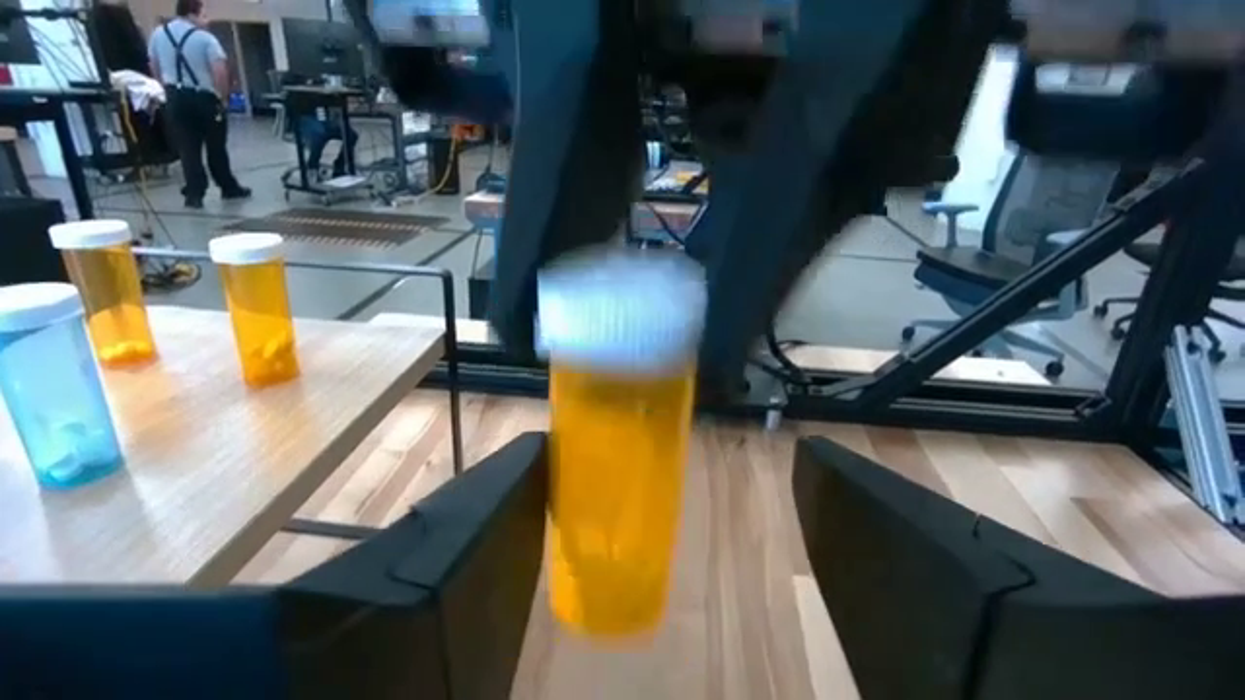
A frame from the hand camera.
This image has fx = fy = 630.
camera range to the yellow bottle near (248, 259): 257 mm
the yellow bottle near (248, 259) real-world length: 65 mm
